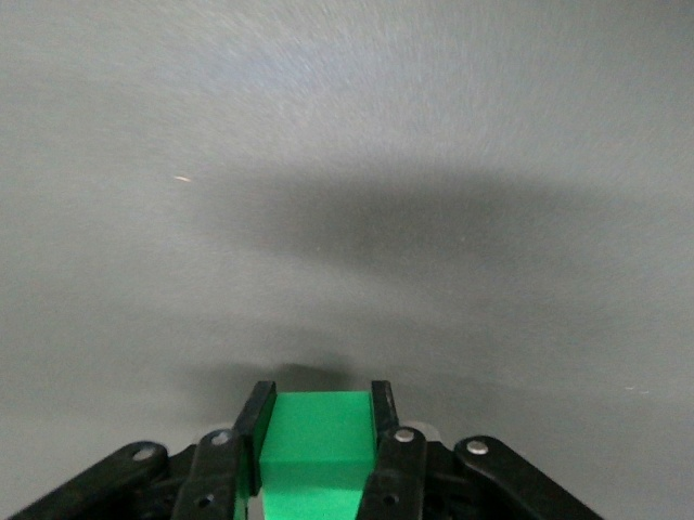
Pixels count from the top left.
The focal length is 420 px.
How far away from the viewer does point <568, 469> sit, in centimetres? No need to be exact.
17
distance from camera to point <567, 130>, in centimetres? No need to be exact.
14
What is the depth value of point <306, 238>, in centimetres? No need to be exact.
15
Okay, how far behind point <130, 453> does point <145, 368> sit, in centimetres? No need to be exact.
6
What's the distance to point <522, 466> from the camera position, in centimetres? No need to be exact.
10
Estimate how far from the lens point <293, 250> is. Measure in centimetres. No need to be exact.
15
